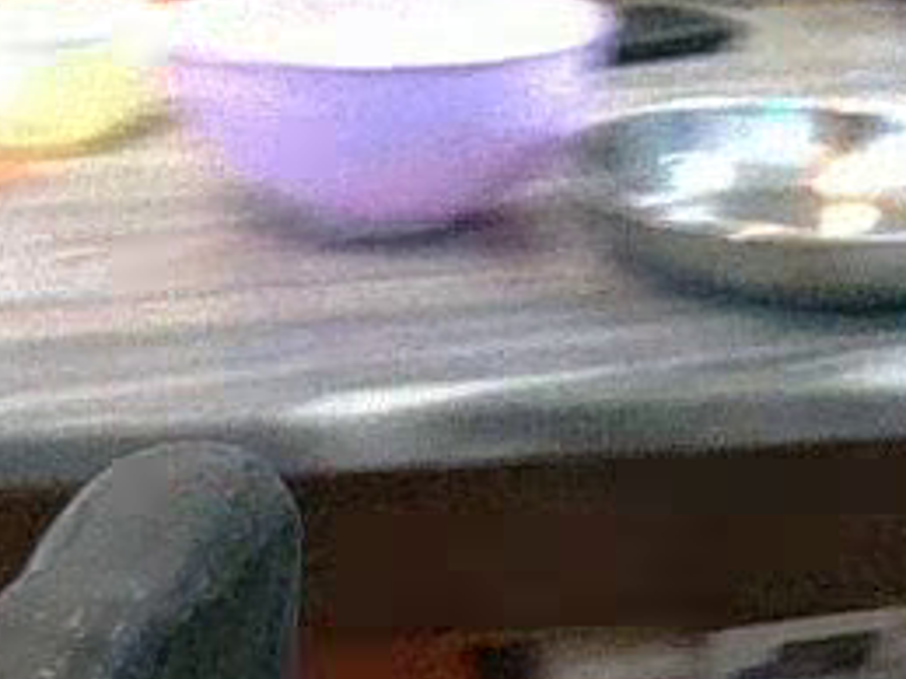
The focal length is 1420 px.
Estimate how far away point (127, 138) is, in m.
0.555
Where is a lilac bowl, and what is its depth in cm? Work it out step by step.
Pixel: (379, 106)
Endpoints: (180, 106), (589, 106)
Size in pixels = 589 - 180 = 409 px
Actual size ≈ 12.6 cm
Distance = focal length * actual size / size in pixels = 1420 * 12.6 / 409 = 43.7 cm
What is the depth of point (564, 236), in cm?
46.0
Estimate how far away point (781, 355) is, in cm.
38.7
